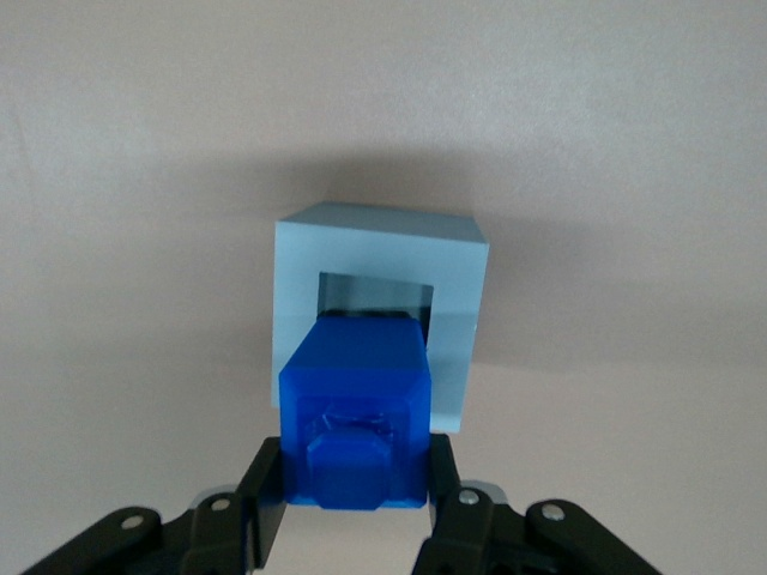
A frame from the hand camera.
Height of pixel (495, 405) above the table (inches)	0.0
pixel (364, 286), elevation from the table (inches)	2.7
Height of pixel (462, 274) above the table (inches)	2.9
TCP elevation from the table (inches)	5.4
